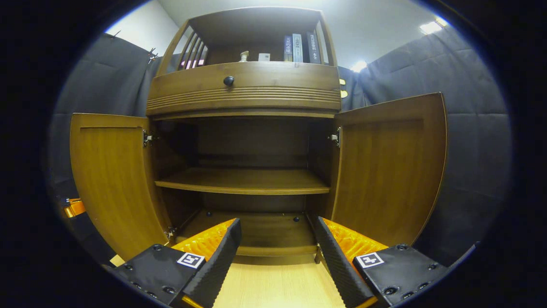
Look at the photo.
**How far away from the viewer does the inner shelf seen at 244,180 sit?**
49.6 centimeters

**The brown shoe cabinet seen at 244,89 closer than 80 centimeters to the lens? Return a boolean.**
true

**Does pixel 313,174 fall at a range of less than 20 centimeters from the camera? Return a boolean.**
false

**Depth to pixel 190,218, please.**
60.9 centimeters

